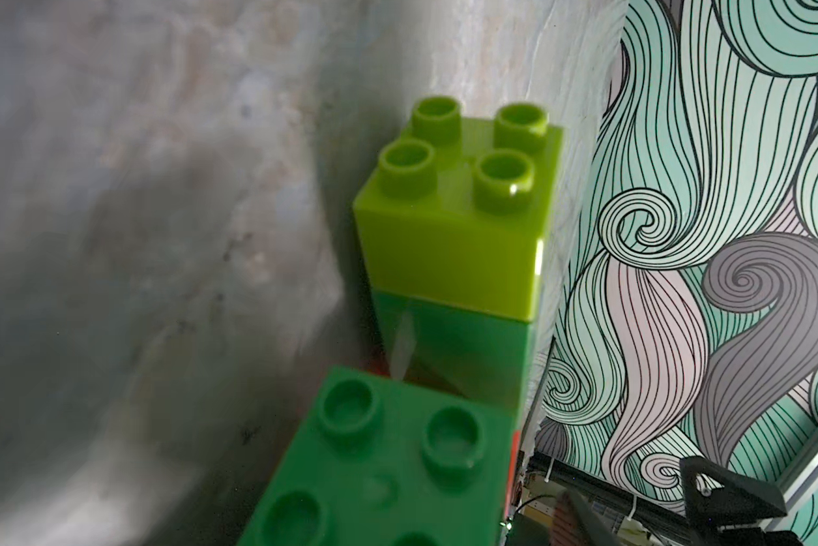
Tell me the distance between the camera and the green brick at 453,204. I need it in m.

Roughly 0.074 meters

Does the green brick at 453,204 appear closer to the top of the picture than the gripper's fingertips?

Yes

